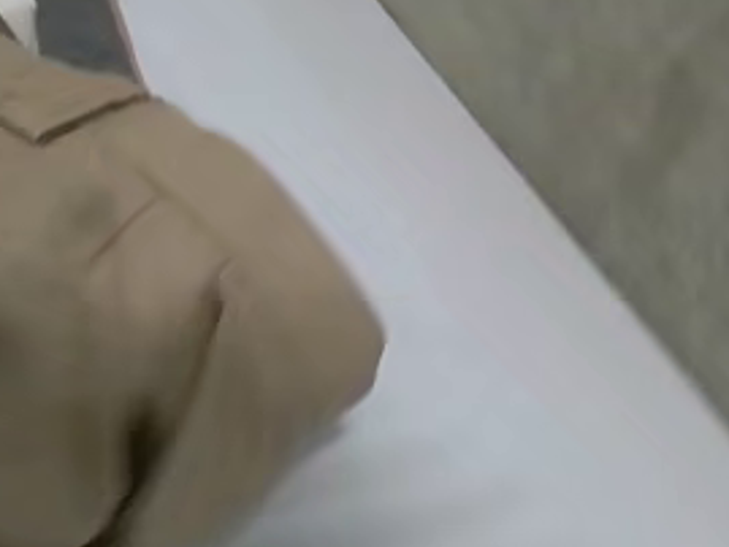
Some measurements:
**Question:** Please compute the straight-line distance between the spot at pixel (714,426) and the spot at pixel (500,412).
A) 6.2 inches B) 1.3 inches C) 2.8 inches D) 0.6 inches
**Answer:** A) 6.2 inches

**Question:** Give me the depth of the spot at pixel (570,120).
A) 16.1 inches B) 26.3 inches C) 43.0 inches
**Answer:** B) 26.3 inches

**Question:** What distance is the spot at pixel (651,458) from the camera at?
A) 5.0 inches B) 21.7 inches C) 10.4 inches
**Answer:** B) 21.7 inches

